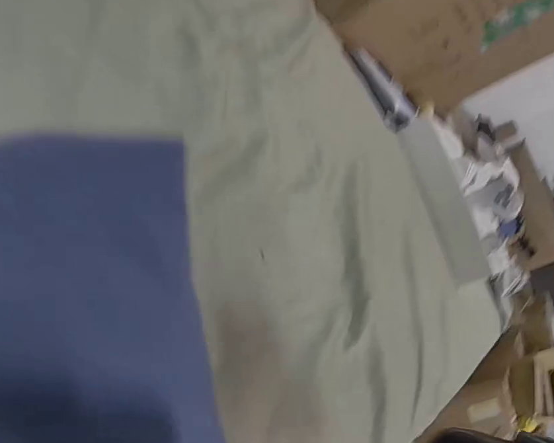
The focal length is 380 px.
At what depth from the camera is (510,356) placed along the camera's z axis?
3.585ft

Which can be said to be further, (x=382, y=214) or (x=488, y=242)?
(x=488, y=242)

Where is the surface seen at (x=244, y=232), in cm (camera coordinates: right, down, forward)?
(-2.1, 0.7, 24.0)

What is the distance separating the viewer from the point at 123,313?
158 millimetres

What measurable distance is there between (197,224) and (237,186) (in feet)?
0.17

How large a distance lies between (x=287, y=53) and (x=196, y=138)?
235 millimetres

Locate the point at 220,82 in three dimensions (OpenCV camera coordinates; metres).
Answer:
(-0.044, -0.113, 0.292)

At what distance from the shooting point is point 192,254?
0.20m

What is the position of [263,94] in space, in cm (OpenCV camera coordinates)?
(-1.2, -11.6, 33.3)

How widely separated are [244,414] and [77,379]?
0.09m

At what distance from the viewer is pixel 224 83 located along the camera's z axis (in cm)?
29.6

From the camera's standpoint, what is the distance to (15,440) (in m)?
0.10

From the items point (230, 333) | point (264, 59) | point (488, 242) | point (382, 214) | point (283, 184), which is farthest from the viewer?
point (488, 242)

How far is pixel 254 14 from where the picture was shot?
0.41 meters

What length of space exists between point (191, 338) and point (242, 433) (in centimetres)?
5.8

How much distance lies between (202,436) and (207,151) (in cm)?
17.4

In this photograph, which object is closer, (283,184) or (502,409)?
(283,184)

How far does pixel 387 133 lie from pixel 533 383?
3.290 ft

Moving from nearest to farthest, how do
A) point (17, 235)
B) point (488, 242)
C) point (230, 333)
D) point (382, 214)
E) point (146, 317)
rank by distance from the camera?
point (17, 235) < point (146, 317) < point (230, 333) < point (382, 214) < point (488, 242)

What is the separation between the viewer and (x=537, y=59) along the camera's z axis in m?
0.80

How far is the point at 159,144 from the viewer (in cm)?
21.8

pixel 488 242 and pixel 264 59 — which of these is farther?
pixel 488 242

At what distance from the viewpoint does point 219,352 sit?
0.614ft
